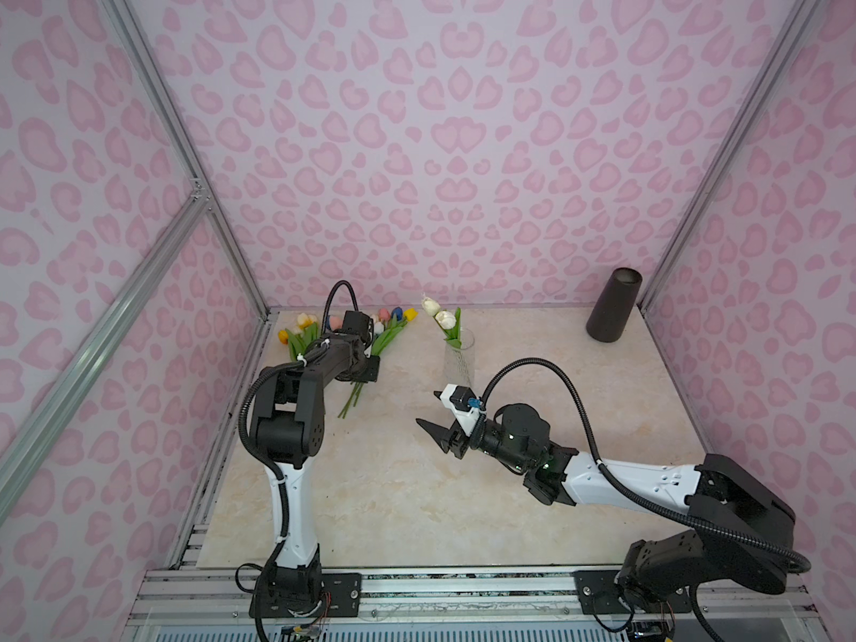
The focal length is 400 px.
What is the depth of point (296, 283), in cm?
118.9
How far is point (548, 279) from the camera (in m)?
1.19
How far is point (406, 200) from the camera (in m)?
1.00
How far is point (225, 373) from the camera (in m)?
1.07
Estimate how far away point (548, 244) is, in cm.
109.9
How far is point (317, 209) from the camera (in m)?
1.01
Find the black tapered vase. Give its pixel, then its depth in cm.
(609, 316), 110.0 cm
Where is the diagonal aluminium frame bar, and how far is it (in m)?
(144, 270), 0.746 m
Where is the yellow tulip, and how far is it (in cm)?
(408, 316), 117.6 cm
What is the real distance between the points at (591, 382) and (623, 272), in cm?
29.6
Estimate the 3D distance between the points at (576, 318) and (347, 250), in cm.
70.2
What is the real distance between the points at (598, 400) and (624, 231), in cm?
45.5
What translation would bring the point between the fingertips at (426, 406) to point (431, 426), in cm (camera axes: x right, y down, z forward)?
1.0, 2.7, -5.1
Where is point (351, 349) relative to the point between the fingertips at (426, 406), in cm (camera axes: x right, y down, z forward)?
-14.5, -10.6, 2.9
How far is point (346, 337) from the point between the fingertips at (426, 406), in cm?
20.4
